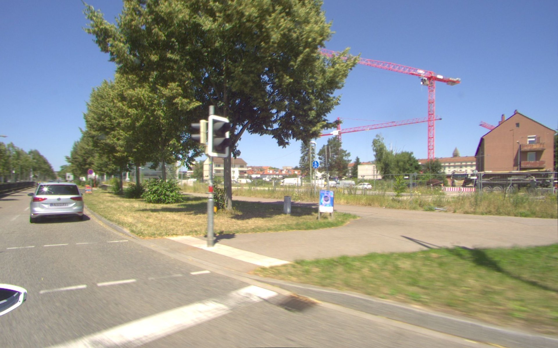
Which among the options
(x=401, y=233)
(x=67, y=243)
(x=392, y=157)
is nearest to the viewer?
(x=67, y=243)

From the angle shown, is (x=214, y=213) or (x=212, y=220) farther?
(x=214, y=213)

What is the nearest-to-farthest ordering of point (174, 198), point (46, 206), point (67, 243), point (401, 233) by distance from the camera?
point (67, 243), point (401, 233), point (46, 206), point (174, 198)

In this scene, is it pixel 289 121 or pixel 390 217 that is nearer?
pixel 390 217

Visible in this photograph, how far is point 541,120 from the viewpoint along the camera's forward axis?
47.5 metres

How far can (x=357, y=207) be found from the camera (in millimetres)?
17271

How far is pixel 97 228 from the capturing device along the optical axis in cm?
1045

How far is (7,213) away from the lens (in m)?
15.2

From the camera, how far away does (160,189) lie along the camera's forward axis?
2186 cm

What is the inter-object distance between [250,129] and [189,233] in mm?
6740

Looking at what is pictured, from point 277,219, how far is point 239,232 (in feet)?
10.1

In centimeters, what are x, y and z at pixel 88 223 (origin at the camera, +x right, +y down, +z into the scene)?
(-787, 173, 1175)

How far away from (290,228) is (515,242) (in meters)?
6.42

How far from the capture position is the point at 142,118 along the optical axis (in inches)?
772

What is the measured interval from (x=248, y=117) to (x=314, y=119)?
10.2 feet

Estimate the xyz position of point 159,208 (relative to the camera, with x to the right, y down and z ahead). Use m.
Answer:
(-7.09, 1.64, 16.93)

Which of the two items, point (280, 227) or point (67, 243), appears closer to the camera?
point (67, 243)

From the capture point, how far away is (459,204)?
46.4 feet

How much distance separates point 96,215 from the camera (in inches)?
571

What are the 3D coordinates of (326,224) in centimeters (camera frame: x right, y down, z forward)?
(179, 166, 1077)

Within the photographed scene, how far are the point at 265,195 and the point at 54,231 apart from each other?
18642 millimetres

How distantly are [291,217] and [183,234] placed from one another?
17.3 ft

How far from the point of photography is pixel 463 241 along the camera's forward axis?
26.0 feet
